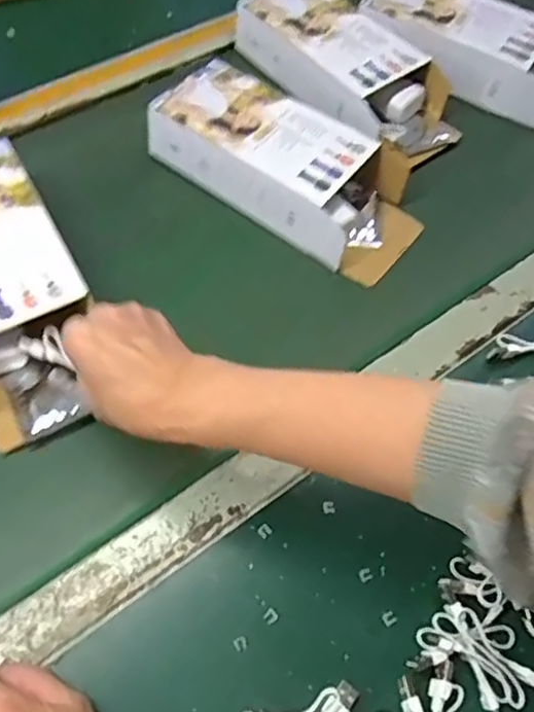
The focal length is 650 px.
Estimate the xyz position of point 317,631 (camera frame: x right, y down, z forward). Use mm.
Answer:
(32, 175, 402)

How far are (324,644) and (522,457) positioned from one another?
184 millimetres

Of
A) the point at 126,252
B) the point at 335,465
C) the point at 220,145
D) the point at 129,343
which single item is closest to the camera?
the point at 335,465

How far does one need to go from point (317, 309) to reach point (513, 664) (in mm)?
360

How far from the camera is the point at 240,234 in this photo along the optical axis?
2.059 ft

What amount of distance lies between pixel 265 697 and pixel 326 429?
0.171 meters

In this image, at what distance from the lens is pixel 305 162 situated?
57.0 cm

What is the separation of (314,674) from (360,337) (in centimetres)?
34.0

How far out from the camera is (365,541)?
17.04 inches

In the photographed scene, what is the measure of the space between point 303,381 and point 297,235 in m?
0.242

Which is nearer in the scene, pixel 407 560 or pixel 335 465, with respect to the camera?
pixel 335 465

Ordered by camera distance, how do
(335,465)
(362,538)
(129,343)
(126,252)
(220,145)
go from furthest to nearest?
(126,252) → (220,145) → (362,538) → (129,343) → (335,465)

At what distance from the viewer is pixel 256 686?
38.1cm

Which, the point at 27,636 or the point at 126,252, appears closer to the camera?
the point at 27,636

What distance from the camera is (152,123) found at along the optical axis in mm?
600

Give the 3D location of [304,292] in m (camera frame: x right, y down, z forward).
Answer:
(0.036, -0.061, 0.633)

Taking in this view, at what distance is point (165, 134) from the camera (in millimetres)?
597

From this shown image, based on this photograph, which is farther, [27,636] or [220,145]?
[220,145]

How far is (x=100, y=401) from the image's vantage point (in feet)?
1.296

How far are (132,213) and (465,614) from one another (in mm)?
459

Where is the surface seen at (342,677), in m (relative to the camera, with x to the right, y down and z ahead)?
(0.046, 0.197, 0.388)

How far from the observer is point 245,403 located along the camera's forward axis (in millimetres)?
362

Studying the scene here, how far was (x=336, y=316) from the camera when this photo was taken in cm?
64.0
